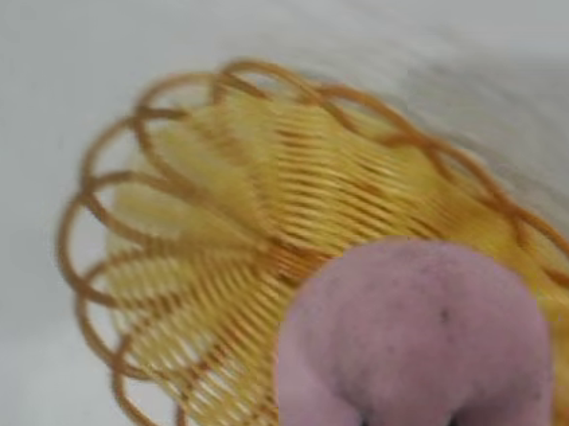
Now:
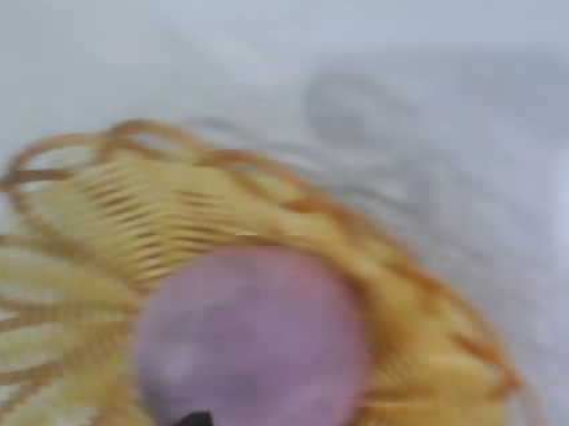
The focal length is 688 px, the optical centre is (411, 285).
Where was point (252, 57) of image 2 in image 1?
[356, 15]
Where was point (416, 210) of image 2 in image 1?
[505, 160]
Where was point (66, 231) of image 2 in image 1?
[188, 173]
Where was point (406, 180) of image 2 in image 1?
[497, 131]
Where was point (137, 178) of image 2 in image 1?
[253, 123]
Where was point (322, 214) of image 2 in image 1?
[418, 158]
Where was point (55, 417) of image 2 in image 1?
[174, 341]
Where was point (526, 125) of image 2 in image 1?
out of view
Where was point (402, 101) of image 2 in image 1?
[496, 55]
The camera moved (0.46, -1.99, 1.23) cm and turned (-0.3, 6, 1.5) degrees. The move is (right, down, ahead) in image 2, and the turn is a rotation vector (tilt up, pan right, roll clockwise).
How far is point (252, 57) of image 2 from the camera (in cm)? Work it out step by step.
Same point in image 1: (356, 15)
Lens distortion: small
Corrected for the turn = (356, 15) rotated by (0.3, -6, -1.5) degrees = (275, 9)
Disparity in y = 9 - 57 = -48 px
Pixels from centre = 9 - 285 = -276 px
Depth = (focal length * move down - pixels from centre * move ahead) / disparity = (688 * (-1.99) - (-276) * 1.23) / (-48) = (-1369.12 - (-339.48)) / (-48) = -1029.64 / (-48) = 21.5 cm
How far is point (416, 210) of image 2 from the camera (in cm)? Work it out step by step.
Same point in image 1: (505, 160)
Lens distortion: small
Corrected for the turn = (505, 160) rotated by (0.3, -6, -1.5) degrees = (429, 156)
Disparity in y = 156 - 210 = -54 px
Pixels from centre = 156 - 285 = -129 px
Depth = (focal length * move down - pixels from centre * move ahead) / disparity = (688 * (-1.99) - (-129) * 1.23) / (-54) = (-1369.12 - (-158.67)) / (-54) = -1210.45 / (-54) = 22.4 cm
